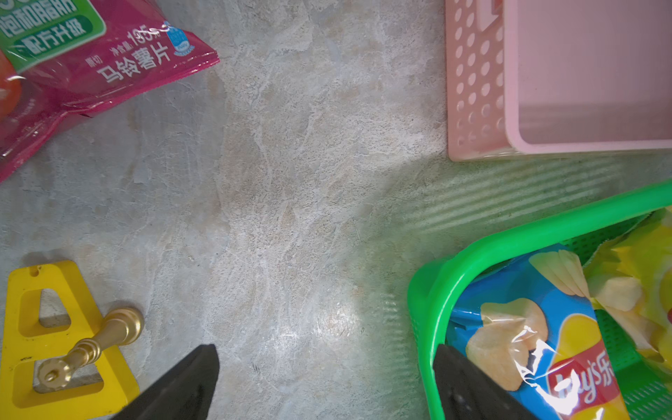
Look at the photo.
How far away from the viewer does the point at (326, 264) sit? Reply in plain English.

The distance between the lens and the point at (326, 264) is 22.7 cm.

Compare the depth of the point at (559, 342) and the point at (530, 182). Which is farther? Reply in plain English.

For the point at (559, 342) versus the point at (530, 182), the deeper object is the point at (530, 182).

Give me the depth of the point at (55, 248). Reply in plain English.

The point at (55, 248) appears at a camera distance of 19.6 cm.

